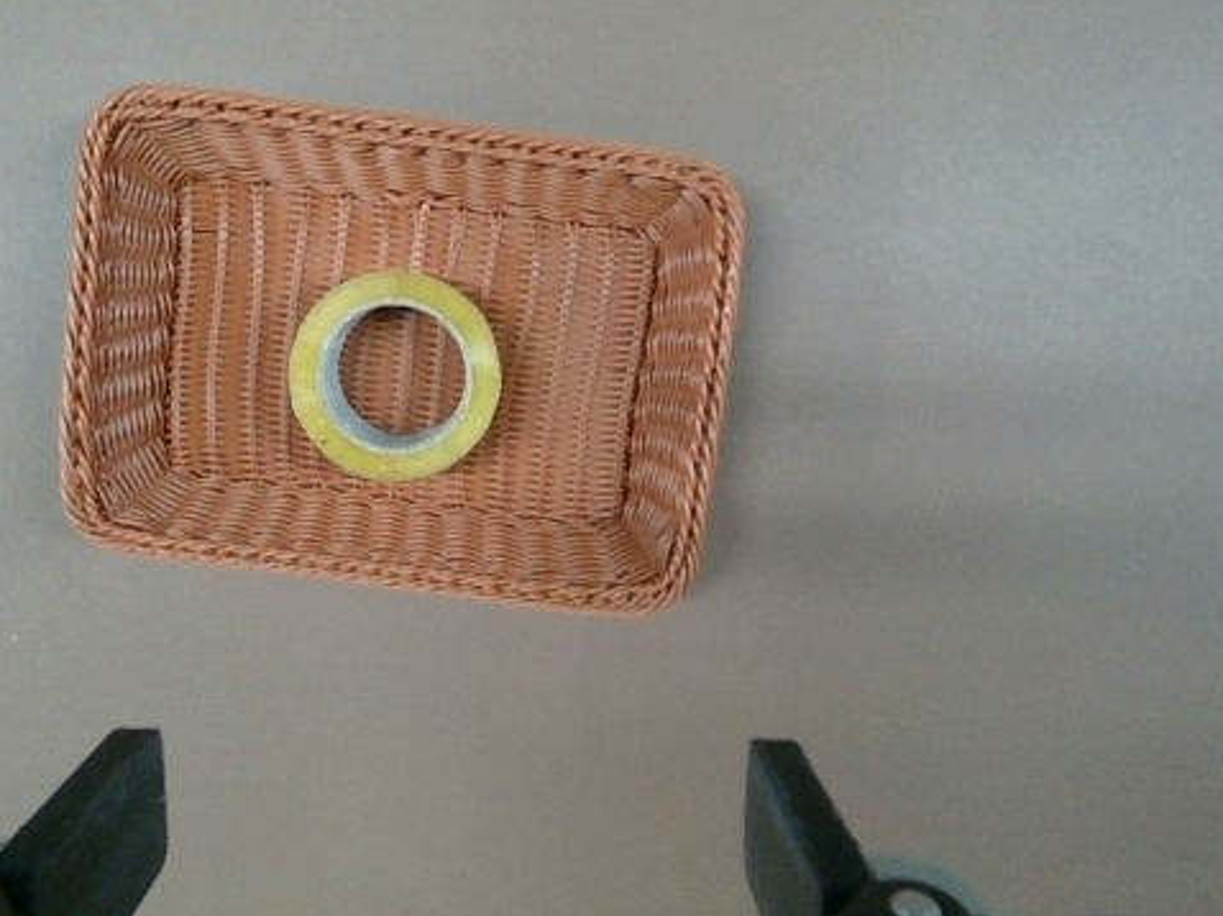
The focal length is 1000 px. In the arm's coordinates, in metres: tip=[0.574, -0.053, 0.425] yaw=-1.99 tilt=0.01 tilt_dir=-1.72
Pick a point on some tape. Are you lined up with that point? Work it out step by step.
Tape: at (362, 446)
Spot straight below the gripper: (495, 462)
Error right in the image ≈ -0.070 m
Error up in the image ≈ 0.017 m
Image right, in the arm's axes = (cos(yaw), sin(yaw)) = (cos(-1.99), sin(-1.99)) = (-0.407, -0.913)
Image up, in the arm's axes = (-sin(yaw), cos(yaw)) = (0.913, -0.407)
Move = error right × image right + error up × image up = -0.070 × (-0.407, -0.913) + 0.017 × (0.913, -0.407) = (0.044, 0.057) m
New position = tip + move = (0.574, -0.053) + (0.044, 0.057) = (0.618, 0.004) m
Length of the move = √(0.044² + 0.057²) = 0.072 m
Lined up (within 0.02 m)? 0.072 ≥ 0.02, so no
